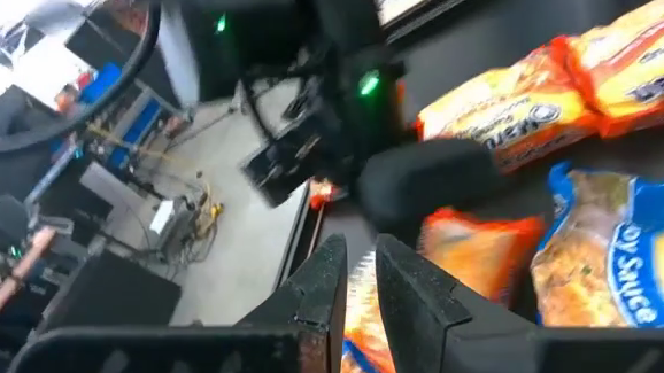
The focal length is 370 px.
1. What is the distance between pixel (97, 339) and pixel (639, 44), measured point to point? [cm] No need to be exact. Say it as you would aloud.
Thirty-three centimetres
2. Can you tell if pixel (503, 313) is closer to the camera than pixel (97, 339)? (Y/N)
N
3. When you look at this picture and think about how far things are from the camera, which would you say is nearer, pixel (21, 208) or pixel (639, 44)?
Pixel (639, 44)
